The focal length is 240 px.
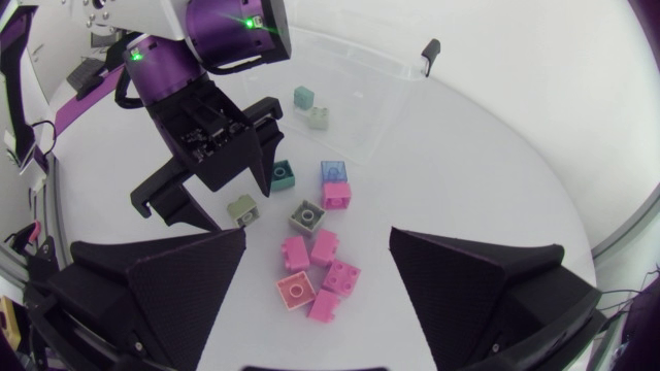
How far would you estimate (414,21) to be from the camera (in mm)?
506

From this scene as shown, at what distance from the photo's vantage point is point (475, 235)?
28.0 centimetres

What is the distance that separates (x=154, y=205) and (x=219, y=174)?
7.3cm

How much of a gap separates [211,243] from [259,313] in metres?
0.183

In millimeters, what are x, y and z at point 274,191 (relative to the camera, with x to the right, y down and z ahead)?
(-60, 23, 301)

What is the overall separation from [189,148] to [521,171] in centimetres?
58.1

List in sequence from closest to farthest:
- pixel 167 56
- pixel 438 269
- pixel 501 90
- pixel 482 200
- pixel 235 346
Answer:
pixel 438 269, pixel 167 56, pixel 235 346, pixel 482 200, pixel 501 90

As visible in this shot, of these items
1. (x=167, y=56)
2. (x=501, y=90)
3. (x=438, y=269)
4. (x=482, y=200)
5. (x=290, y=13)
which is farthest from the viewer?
(x=501, y=90)

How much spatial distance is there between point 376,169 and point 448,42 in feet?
1.478

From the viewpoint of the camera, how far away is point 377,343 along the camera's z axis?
0.194m

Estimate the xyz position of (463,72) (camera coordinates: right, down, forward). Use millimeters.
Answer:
(388, -275, 509)

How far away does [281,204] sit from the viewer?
29.0 cm

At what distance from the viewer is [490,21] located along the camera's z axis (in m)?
0.365

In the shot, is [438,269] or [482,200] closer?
[438,269]

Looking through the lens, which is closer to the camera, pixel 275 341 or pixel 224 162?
pixel 224 162

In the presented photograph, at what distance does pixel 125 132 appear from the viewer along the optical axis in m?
0.349

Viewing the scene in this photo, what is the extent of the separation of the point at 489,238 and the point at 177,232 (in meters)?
0.435

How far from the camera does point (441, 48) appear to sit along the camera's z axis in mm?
508

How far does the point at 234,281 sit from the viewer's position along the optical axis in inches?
8.81

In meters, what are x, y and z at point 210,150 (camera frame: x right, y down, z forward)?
(-0.062, -0.013, 0.123)

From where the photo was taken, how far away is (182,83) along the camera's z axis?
133 mm

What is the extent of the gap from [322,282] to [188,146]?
193mm

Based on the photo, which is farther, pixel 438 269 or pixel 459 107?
pixel 459 107
